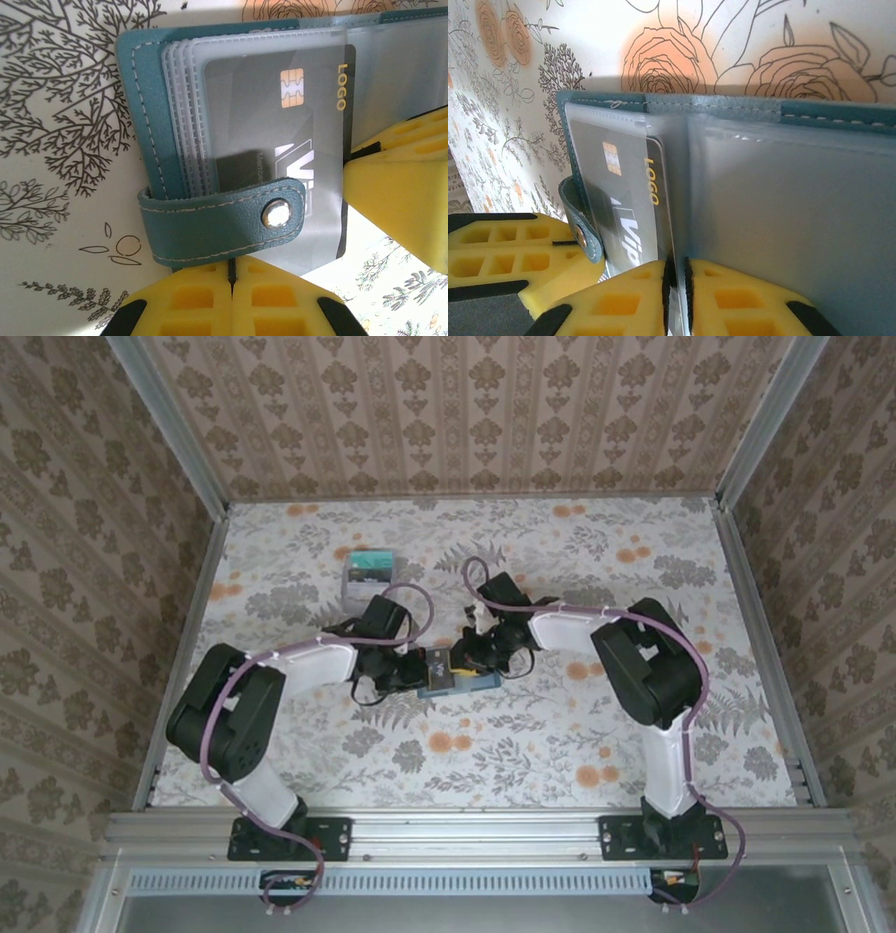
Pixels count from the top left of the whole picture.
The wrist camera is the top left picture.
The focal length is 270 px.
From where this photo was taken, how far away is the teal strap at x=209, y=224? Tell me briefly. The estimated depth of the teal strap at x=209, y=224 from the camera is 7.4 cm.
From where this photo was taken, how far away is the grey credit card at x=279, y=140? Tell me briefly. The estimated depth of the grey credit card at x=279, y=140 from the camera is 8.7 cm.
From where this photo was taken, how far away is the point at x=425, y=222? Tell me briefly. The estimated depth of the point at x=425, y=222 from the camera is 7.7 cm.
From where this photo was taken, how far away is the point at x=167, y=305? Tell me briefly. The estimated depth of the point at x=167, y=305 from the camera is 6.2 cm.
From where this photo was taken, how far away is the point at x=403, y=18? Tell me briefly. The estimated depth of the point at x=403, y=18 from the camera is 10.6 cm.
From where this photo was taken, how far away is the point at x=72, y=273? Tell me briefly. The estimated depth of the point at x=72, y=273 from the camera is 7.9 cm.
